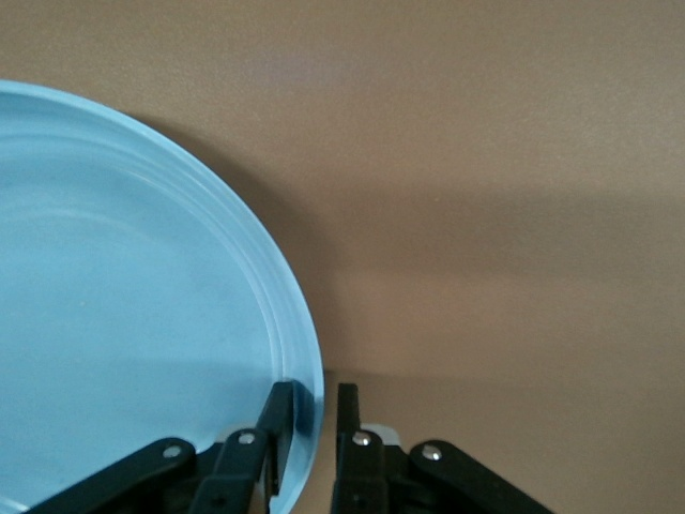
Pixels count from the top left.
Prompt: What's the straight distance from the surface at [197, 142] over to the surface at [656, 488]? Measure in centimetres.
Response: 23.3

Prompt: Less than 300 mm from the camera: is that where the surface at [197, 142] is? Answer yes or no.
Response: Yes

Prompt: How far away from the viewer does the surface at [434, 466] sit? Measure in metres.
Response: 0.103

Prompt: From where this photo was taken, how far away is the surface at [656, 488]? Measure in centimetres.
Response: 17.5

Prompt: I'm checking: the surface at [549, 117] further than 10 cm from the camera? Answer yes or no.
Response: Yes

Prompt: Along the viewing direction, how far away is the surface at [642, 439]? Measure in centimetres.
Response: 17.0

